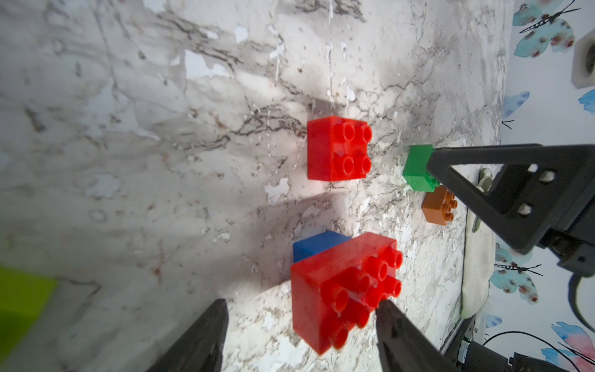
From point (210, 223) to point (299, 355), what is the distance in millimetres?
103

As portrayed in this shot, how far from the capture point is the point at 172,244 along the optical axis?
0.083 metres

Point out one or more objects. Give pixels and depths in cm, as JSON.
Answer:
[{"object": "blue brick", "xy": [319, 246], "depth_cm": 11.6}, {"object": "long red brick", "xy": [344, 289], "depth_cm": 8.5}, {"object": "square red brick", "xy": [336, 148], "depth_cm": 10.8}]

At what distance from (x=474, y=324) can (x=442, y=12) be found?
57.1 cm

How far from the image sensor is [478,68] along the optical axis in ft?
1.083

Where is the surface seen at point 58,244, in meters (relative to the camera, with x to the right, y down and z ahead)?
(-0.074, 0.016, 0.063)

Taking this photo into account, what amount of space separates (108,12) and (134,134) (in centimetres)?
3.5

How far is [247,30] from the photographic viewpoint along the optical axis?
0.093 meters

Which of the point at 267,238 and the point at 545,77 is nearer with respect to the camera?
the point at 267,238

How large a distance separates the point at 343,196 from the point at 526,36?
70.3 centimetres

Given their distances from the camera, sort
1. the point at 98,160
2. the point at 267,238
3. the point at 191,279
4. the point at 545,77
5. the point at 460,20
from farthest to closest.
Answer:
1. the point at 545,77
2. the point at 460,20
3. the point at 267,238
4. the point at 191,279
5. the point at 98,160

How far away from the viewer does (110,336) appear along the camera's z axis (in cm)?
7.3

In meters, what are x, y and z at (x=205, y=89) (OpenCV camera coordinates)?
(-0.038, -0.038, 0.085)

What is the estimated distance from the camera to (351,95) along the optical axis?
0.142 m

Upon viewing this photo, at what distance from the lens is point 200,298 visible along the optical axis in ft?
0.299

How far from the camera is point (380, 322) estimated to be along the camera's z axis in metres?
0.086

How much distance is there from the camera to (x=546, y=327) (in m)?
0.509

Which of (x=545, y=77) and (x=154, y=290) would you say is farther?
(x=545, y=77)
